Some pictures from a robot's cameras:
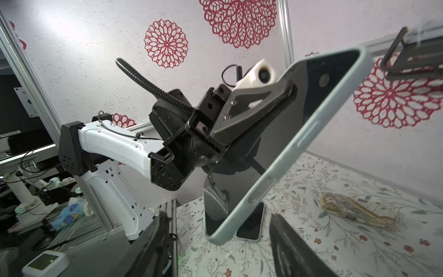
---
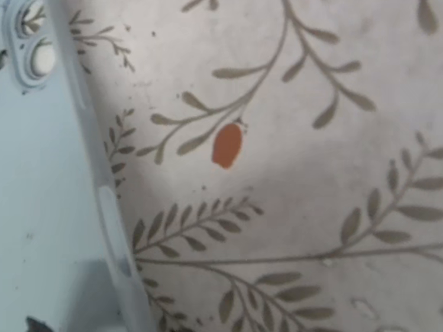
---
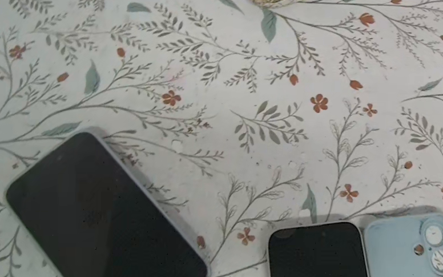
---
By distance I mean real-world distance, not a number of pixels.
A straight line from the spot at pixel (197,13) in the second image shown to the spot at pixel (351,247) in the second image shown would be 7 cm long.
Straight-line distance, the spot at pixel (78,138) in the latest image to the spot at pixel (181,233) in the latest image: 11 cm.
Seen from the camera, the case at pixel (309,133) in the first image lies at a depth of 9 cm.
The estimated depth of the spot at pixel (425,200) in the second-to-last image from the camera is 10 cm.
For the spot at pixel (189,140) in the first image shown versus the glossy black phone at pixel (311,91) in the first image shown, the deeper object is the spot at pixel (189,140) in the first image shown.
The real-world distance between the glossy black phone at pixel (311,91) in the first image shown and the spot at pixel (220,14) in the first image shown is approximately 73 cm.
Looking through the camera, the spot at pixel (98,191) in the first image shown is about 38 cm away.
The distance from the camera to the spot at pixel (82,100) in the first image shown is 59 cm.
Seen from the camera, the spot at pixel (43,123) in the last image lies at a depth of 34 cm.
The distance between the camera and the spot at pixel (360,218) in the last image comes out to 29 cm.
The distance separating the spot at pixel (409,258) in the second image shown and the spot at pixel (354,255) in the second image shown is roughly 1 cm.
